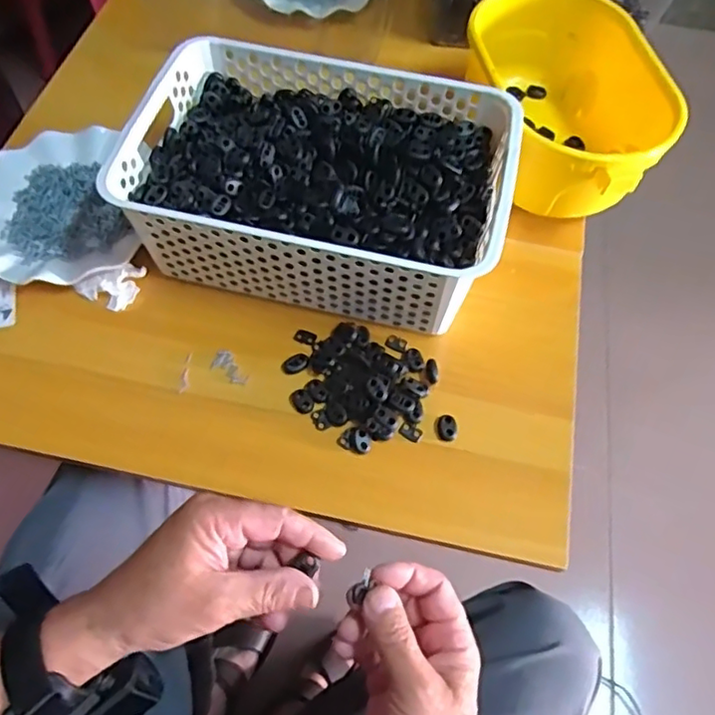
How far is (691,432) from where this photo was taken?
1243 millimetres

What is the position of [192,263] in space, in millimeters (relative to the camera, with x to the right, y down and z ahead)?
(-140, -80, 517)

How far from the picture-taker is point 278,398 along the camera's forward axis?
19.81 inches

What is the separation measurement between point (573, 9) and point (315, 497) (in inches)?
21.59

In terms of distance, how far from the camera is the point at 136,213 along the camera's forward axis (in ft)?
1.545

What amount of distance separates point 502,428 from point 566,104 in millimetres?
404

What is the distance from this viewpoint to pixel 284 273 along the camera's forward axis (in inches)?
19.31

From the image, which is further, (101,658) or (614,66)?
(614,66)

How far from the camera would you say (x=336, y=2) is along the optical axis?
73.9 cm

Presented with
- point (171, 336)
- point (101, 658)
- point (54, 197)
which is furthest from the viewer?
point (54, 197)

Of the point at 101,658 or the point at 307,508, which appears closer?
the point at 101,658

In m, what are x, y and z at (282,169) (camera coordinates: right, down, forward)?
(-0.064, -0.160, 0.519)

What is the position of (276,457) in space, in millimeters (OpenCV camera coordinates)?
(-64, 79, 484)

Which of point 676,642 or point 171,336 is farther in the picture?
point 676,642

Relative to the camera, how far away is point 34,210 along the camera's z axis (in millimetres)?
575

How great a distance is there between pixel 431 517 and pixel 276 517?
6.24 inches

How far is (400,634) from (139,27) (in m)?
0.766

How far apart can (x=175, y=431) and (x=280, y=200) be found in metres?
0.211

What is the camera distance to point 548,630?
0.473m

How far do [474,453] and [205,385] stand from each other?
226mm

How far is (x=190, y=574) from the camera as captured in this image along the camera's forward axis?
1.089 feet

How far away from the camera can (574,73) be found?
25.81 inches

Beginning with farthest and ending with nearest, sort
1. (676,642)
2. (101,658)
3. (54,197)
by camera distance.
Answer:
(676,642), (54,197), (101,658)
